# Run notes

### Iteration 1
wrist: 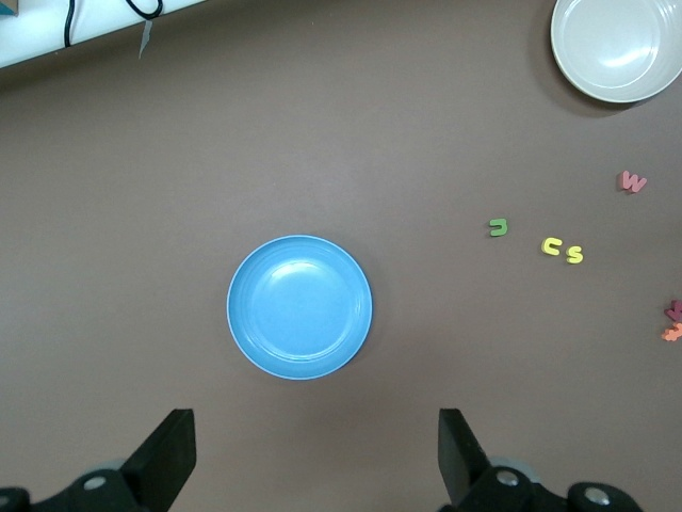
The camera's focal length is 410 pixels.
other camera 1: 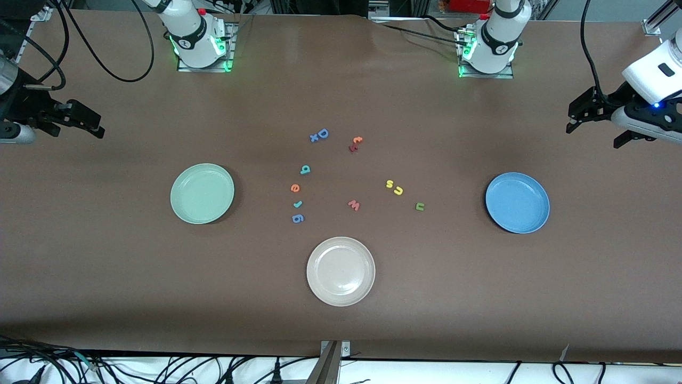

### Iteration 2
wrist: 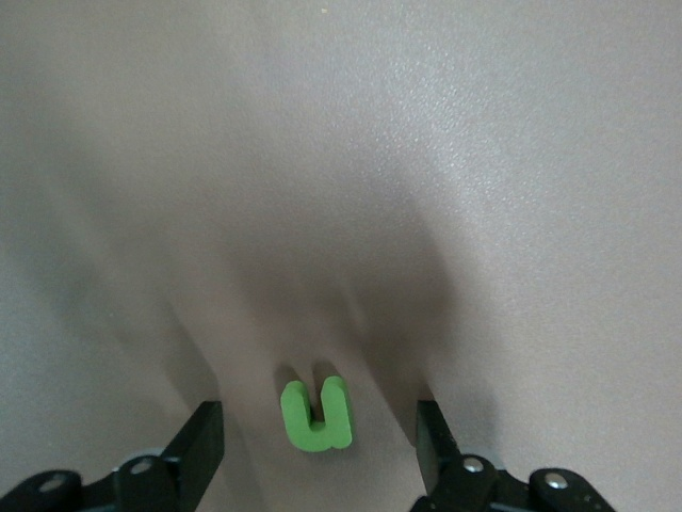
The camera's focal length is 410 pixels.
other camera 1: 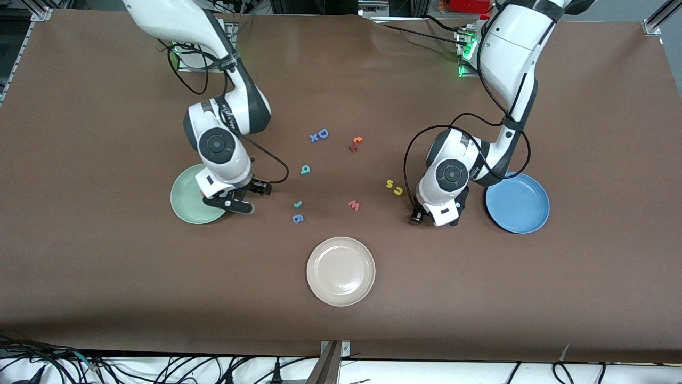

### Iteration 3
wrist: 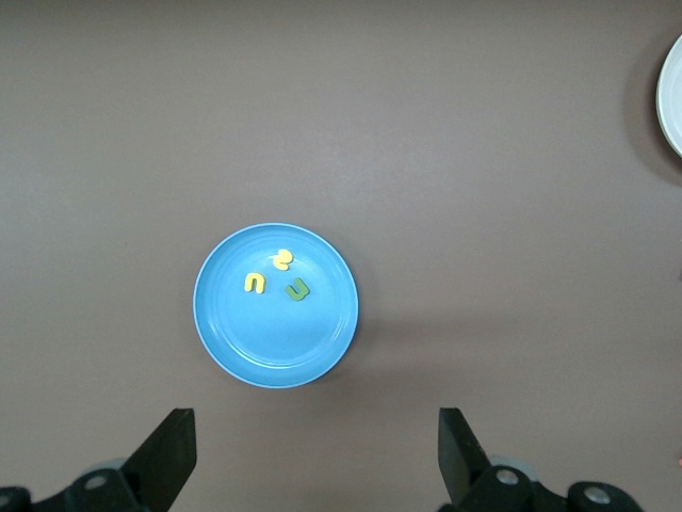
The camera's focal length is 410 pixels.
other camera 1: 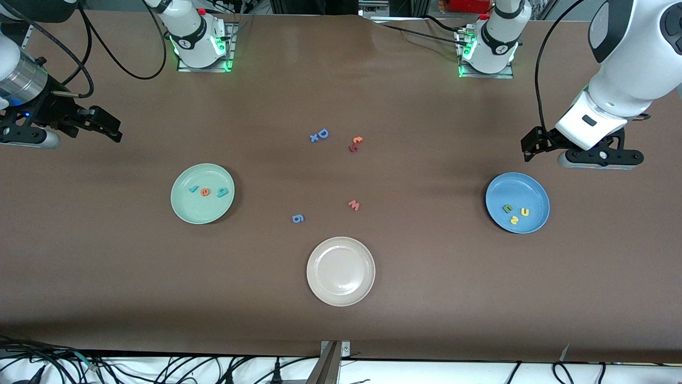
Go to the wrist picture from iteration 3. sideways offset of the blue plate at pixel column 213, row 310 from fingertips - Left by 0.151m.
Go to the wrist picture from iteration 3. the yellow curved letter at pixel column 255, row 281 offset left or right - Left by 0.099m.
